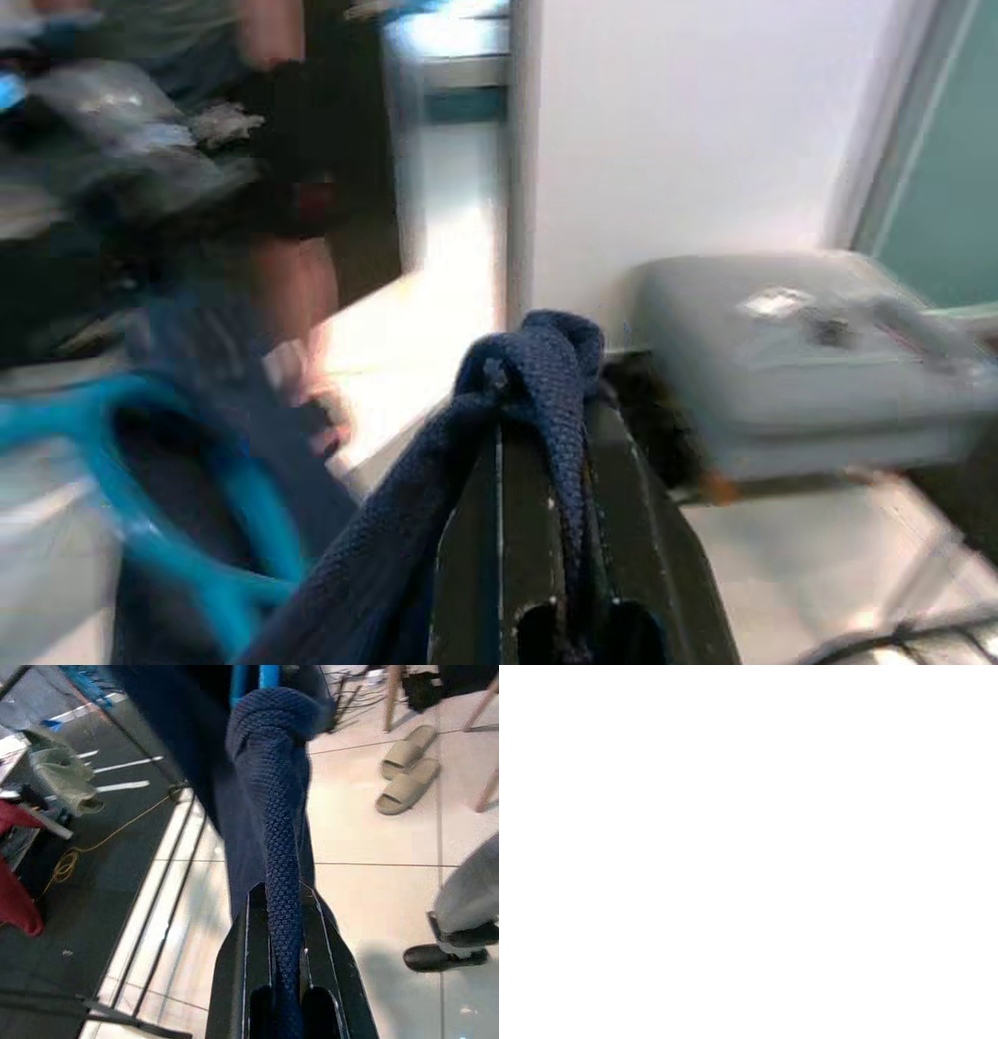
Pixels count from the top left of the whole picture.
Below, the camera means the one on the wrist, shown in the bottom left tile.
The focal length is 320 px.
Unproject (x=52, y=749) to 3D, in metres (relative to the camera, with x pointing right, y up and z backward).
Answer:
(-0.495, 0.251, -0.782)

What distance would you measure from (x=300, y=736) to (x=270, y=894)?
0.045 meters

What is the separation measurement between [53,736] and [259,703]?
0.951 m

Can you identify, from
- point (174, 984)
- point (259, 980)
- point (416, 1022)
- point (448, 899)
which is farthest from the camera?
point (174, 984)

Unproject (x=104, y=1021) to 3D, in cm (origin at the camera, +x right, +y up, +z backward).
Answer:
(-38.6, -45.0, -82.4)

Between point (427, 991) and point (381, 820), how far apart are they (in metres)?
0.536

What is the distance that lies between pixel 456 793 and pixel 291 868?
1140mm

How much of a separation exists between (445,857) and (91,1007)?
3.855 ft

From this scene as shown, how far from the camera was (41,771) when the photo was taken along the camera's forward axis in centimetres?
75.9

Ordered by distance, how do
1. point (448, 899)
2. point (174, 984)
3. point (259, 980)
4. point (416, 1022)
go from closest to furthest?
point (259, 980) → point (448, 899) → point (416, 1022) → point (174, 984)

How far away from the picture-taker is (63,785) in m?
0.772

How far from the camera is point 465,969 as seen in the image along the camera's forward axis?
755mm

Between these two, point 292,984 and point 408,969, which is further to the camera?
point 408,969

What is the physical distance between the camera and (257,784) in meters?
0.082

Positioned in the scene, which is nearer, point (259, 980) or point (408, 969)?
point (259, 980)

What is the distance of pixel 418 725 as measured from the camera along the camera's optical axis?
120.5 cm

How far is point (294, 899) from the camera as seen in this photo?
73 mm

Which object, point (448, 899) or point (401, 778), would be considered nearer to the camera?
point (448, 899)

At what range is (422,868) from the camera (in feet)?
3.020

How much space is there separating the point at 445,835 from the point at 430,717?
0.541 metres

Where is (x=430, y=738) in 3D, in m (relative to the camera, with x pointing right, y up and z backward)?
(0.646, 0.403, -1.134)

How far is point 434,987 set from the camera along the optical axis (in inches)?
29.78

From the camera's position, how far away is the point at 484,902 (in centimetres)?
41.9
